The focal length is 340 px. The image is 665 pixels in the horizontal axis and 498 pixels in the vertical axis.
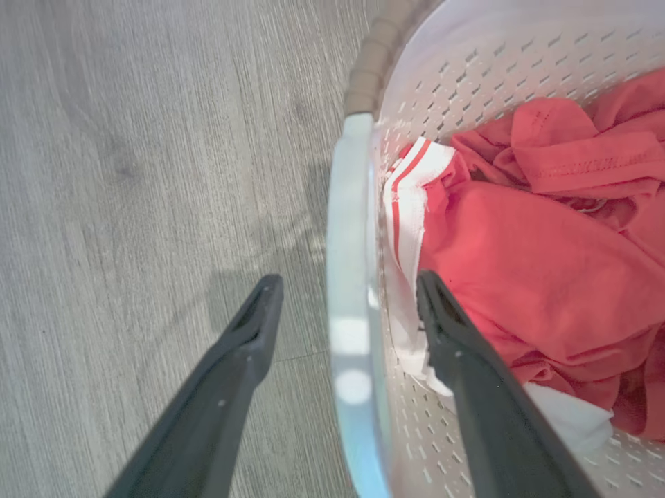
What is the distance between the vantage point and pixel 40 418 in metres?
0.278

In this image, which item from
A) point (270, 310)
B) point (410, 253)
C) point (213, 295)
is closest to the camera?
point (270, 310)

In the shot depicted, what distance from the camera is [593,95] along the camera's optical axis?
17.6cm

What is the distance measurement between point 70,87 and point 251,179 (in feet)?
0.543

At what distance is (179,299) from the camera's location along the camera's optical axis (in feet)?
0.872

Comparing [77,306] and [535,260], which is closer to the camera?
[535,260]

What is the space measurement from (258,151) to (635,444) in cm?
30.5

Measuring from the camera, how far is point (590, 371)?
190 mm

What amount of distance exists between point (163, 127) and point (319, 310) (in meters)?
0.183

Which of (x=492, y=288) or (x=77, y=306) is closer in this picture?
(x=492, y=288)

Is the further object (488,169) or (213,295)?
(213,295)

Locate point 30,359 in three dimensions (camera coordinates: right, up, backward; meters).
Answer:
(-0.237, -0.087, -0.278)

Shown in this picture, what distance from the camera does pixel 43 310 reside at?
27.7cm

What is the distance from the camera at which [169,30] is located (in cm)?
26.4

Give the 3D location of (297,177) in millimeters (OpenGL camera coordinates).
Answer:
(-26, 54, -256)

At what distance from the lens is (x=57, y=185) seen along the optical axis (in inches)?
10.81

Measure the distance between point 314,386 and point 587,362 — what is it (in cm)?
18.1

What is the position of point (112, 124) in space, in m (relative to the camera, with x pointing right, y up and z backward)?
(-0.169, 0.096, -0.269)

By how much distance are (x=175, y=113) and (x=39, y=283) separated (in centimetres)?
17.0

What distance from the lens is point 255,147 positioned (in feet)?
0.850

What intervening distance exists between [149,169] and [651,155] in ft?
1.063

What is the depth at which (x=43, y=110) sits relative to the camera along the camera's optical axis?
275mm

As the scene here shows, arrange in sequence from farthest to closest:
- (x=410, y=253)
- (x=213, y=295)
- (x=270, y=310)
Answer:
(x=213, y=295)
(x=410, y=253)
(x=270, y=310)
